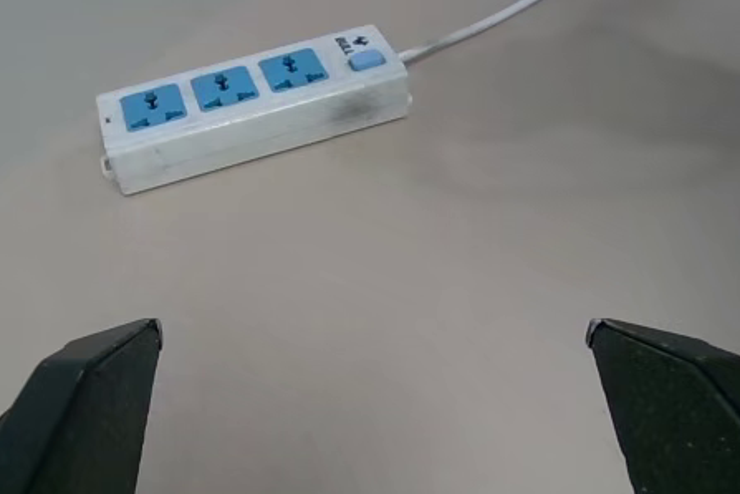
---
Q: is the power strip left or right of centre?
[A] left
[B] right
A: A
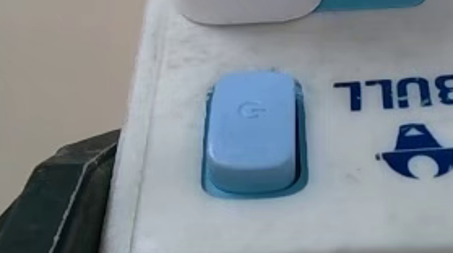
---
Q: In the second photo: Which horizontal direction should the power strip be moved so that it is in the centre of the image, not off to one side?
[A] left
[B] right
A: A
